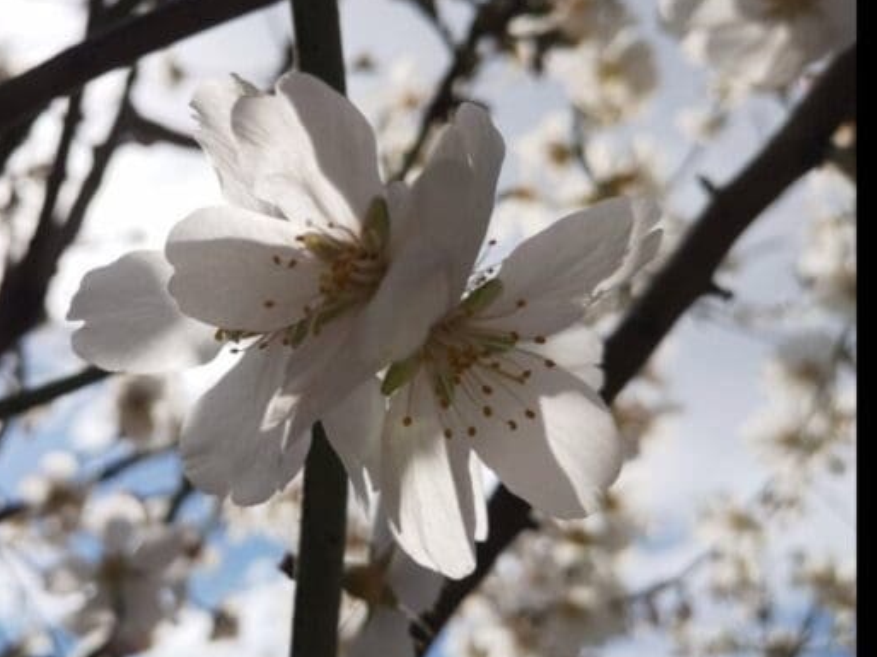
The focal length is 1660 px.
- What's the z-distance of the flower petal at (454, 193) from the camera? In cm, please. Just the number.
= 16.4
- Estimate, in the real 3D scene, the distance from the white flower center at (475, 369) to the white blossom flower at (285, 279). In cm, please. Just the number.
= 2.8
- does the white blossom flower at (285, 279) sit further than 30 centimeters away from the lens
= Nope
